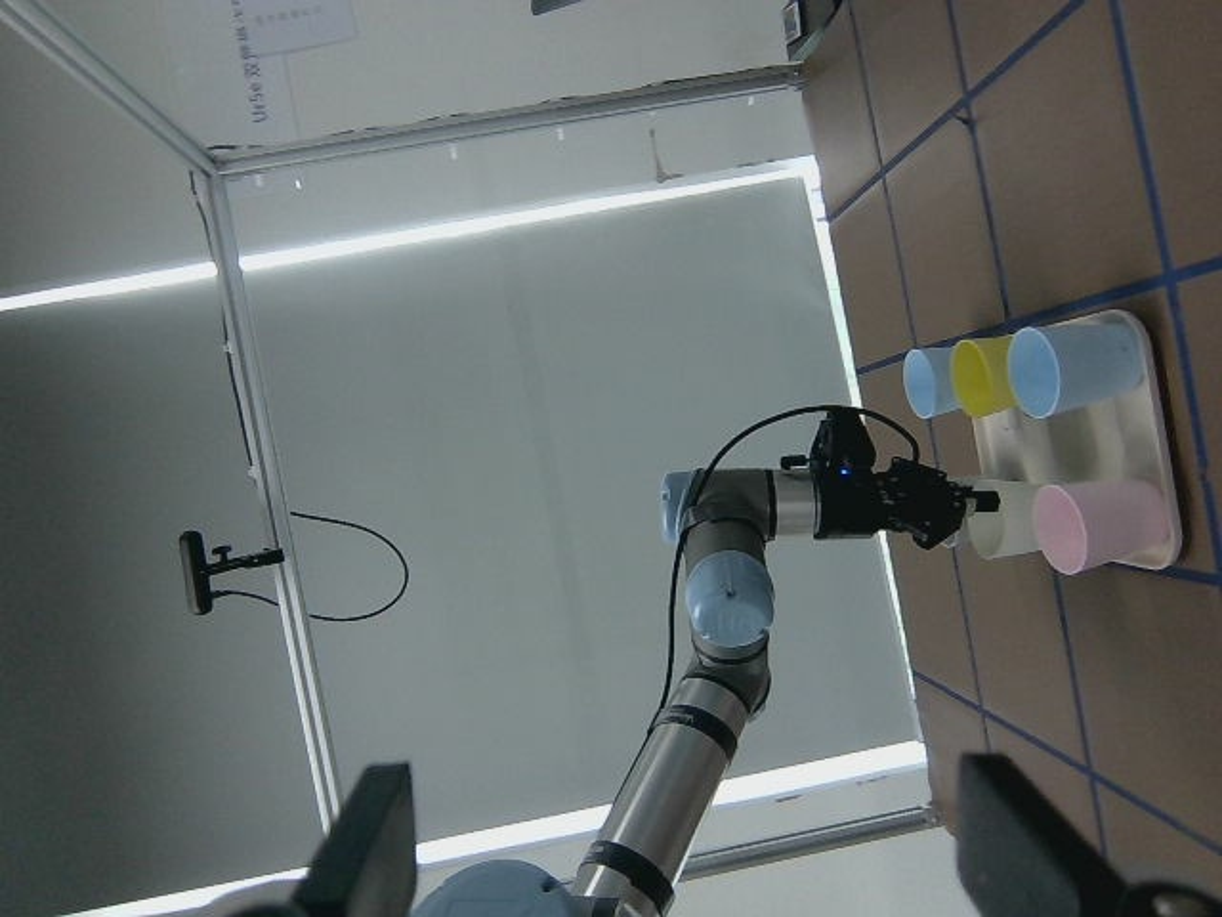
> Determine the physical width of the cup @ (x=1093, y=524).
6.6 cm
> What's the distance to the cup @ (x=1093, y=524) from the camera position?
70.9 cm
